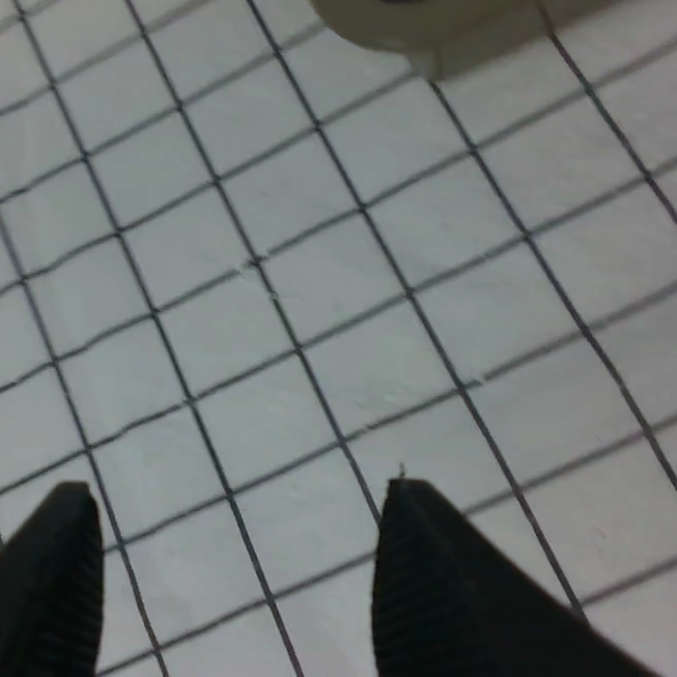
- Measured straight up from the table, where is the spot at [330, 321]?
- about 0 mm
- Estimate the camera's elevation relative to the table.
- about 345 mm
